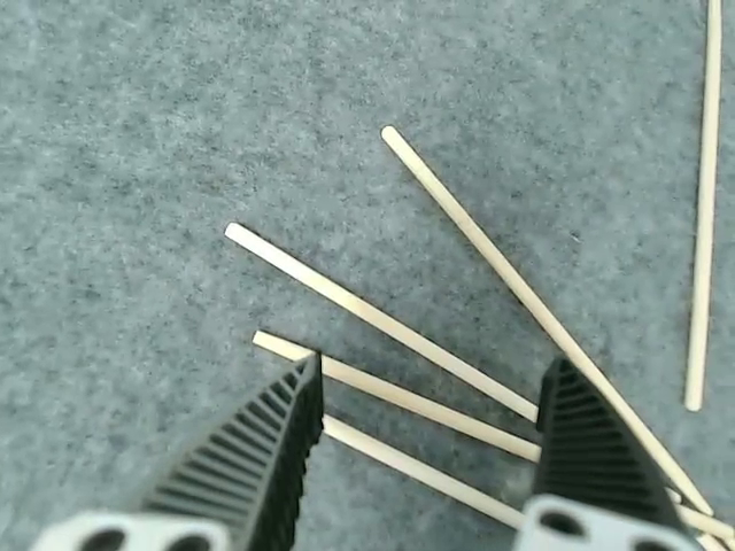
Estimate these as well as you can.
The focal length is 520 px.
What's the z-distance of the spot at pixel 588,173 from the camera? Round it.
8 inches

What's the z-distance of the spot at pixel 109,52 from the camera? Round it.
7 inches

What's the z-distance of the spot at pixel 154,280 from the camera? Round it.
6 inches

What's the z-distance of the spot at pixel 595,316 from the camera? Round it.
7 inches

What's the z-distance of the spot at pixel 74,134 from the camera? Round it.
6 inches

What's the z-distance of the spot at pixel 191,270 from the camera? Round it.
7 inches

